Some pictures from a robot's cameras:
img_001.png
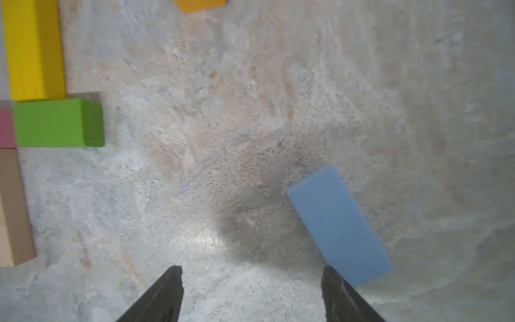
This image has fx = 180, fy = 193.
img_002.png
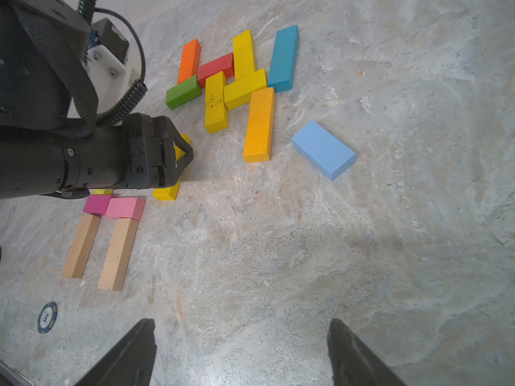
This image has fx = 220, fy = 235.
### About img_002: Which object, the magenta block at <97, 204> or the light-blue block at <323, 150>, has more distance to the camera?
The magenta block

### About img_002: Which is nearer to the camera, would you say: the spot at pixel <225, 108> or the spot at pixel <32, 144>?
The spot at pixel <32, 144>

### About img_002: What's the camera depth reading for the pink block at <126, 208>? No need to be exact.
30 centimetres

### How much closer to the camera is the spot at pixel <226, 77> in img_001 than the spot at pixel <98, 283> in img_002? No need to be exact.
15 centimetres

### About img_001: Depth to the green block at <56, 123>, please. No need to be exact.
12 centimetres

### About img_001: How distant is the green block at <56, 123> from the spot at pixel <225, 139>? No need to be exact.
12 centimetres

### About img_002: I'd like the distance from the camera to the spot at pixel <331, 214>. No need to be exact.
21 centimetres

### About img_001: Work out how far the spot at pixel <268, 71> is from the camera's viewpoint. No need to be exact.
11 centimetres

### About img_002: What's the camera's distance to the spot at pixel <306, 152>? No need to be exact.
23 centimetres

